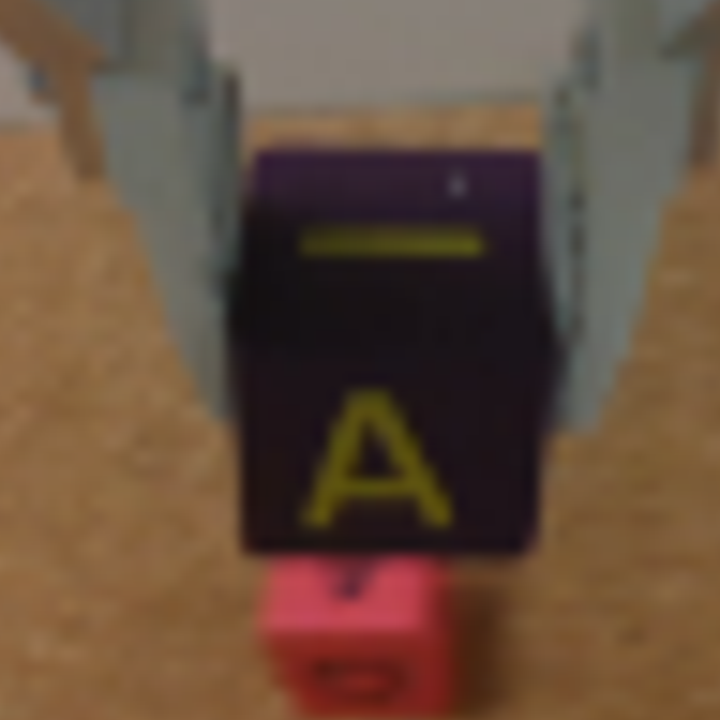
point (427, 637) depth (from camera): 32.1cm.
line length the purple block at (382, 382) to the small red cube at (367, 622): 16.0cm.
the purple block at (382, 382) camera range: 17.1cm.
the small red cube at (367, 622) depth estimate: 32.2cm.
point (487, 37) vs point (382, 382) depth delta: 28.5cm.
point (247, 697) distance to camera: 35.6cm.
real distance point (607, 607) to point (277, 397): 20.2cm.
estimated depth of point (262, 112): 48.1cm.
